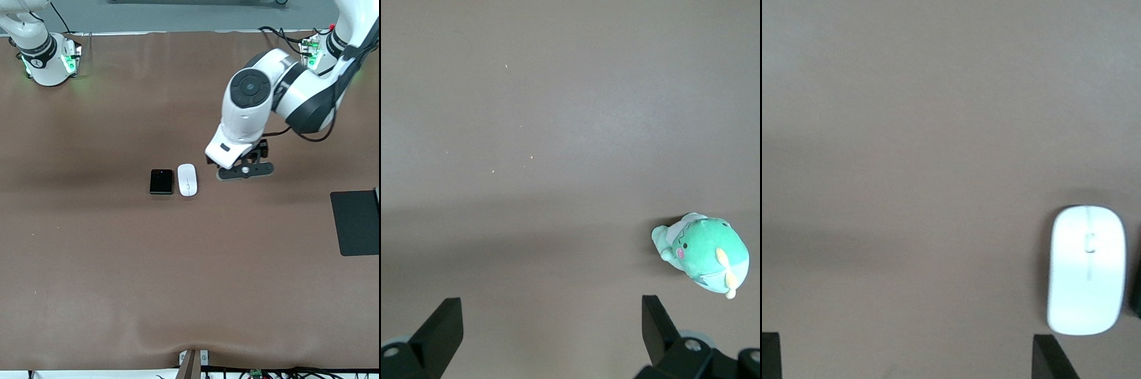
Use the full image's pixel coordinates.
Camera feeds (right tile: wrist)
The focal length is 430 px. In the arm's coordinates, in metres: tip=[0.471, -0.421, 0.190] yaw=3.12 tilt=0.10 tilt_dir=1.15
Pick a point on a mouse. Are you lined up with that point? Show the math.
Mouse: at (1087, 268)
Going straight down, the gripper lands at: (930, 229)
Error right in the picture ≈ 0.124 m
Error up in the picture ≈ -0.027 m
Picture right, in the arm's axes = (cos(yaw), sin(yaw)) = (cos(3.12), sin(3.12)) = (-1.000, 0.022)
Picture up, in the arm's axes = (-sin(yaw), cos(yaw)) = (-0.022, -1.000)
Move = error right × picture right + error up × picture up = 0.124 × (-1.000, 0.022) + (-0.027) × (-0.022, -1.000) = (-0.123, 0.030) m
Goal = tip + move = (0.471, -0.421) + (-0.123, 0.030) = (0.348, -0.391) m
Length of the move = √((-0.123)² + 0.030²) = 0.127 m
Lined up (within 0.02 m)? 0.127 ≥ 0.02, so no
